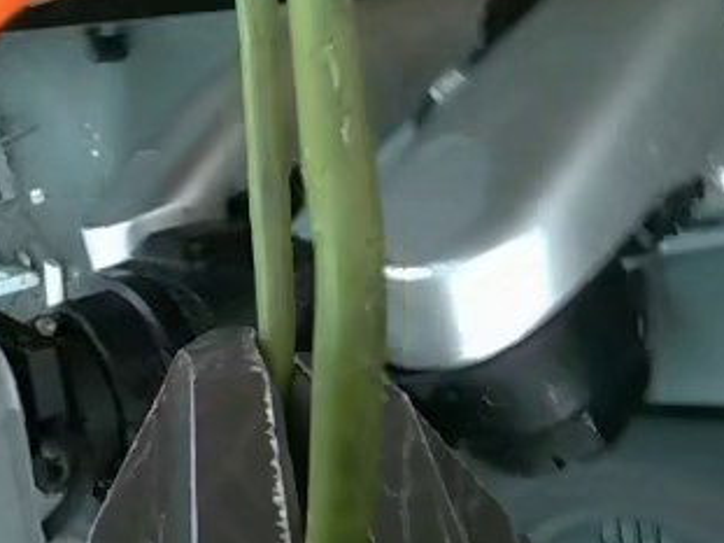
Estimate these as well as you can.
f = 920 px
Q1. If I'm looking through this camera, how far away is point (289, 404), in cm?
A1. Roughly 8.0 cm

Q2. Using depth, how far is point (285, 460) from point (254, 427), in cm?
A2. Roughly 0.4 cm

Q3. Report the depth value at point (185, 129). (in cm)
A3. Roughly 47.5 cm

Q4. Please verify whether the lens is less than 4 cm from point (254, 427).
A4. No

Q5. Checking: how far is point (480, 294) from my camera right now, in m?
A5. Roughly 0.294 m

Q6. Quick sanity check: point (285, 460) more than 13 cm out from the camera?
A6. No

